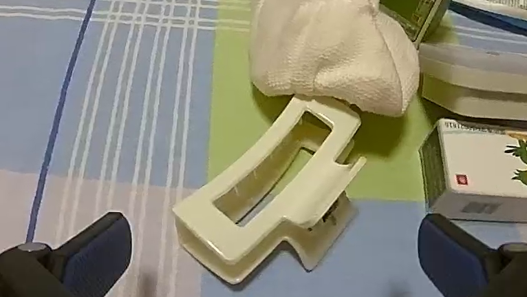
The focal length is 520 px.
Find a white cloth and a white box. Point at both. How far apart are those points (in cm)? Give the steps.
White cloth: at (323, 37), depth ≈ 21.5 cm
White box: at (495, 174), depth ≈ 21.1 cm
Offset in the image plane ≈ 9.7 cm
Depth offset = 21.5 − 21.1 = 0.4 cm
Distance = √(offset in the image plane² + depth offset²) = √(9.7² + 0.4²) = 9.7 cm
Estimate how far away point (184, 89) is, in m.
0.251
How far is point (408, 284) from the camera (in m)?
0.204
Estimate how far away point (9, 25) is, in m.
0.260
